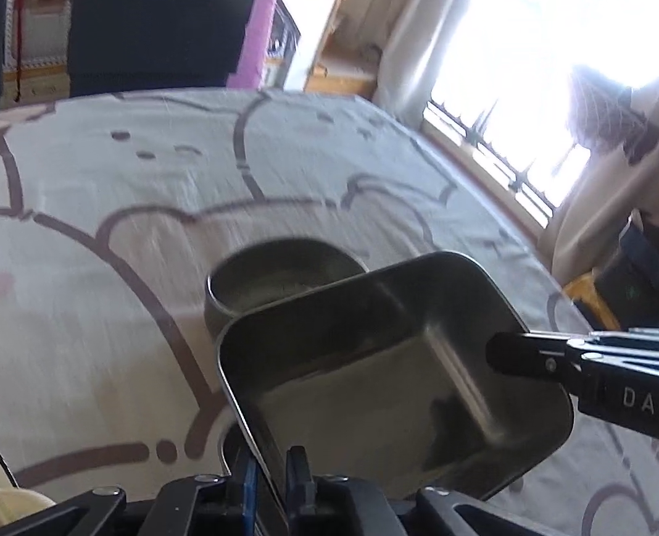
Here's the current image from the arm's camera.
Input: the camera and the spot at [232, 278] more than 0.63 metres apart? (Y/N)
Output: N.
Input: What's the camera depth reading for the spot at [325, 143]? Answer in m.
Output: 0.55
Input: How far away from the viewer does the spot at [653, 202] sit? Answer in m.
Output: 1.71
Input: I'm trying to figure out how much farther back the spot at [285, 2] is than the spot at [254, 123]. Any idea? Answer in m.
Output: 1.47
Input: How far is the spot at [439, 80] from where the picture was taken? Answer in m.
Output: 2.81
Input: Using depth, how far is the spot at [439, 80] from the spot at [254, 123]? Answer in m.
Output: 2.66
